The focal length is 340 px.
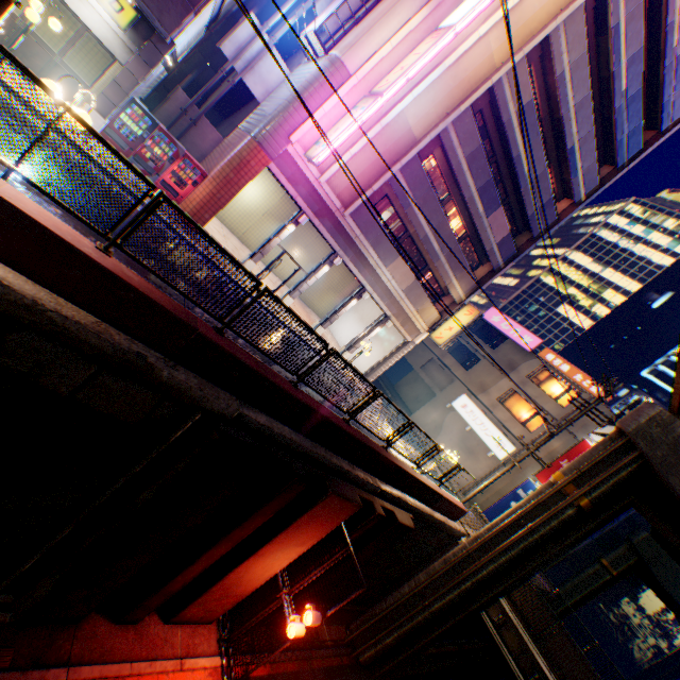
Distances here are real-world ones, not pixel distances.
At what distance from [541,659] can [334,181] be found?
68.2 feet

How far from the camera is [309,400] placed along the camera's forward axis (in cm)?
827

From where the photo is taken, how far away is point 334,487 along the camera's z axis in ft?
28.9

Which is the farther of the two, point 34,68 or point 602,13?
point 602,13

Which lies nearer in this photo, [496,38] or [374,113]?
[374,113]

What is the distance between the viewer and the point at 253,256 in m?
16.5

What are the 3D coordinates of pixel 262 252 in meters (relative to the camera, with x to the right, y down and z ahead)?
(-3.71, -4.22, 16.36)

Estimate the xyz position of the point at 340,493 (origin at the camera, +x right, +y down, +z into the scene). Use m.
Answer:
(0.01, 4.00, 8.85)

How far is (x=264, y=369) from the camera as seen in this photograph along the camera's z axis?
7219 mm

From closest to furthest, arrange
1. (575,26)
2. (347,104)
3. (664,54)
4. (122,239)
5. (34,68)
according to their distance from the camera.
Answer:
(122,239)
(34,68)
(347,104)
(575,26)
(664,54)

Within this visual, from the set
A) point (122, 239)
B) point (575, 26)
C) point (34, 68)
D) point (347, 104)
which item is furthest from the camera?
point (575, 26)

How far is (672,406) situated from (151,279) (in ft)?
56.1

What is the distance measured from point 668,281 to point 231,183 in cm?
6600

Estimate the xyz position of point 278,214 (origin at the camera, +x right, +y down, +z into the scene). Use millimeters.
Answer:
(-4110, -8471, 22875)

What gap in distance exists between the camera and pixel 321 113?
1370cm

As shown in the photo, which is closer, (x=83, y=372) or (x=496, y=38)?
(x=83, y=372)

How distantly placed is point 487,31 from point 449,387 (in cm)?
2442

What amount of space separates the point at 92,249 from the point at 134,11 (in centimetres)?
1103

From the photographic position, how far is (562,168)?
20.9 meters

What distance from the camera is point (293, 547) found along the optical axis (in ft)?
30.9

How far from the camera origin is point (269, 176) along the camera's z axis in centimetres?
2142

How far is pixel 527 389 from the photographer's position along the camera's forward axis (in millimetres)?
27156

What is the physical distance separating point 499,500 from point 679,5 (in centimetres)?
2950
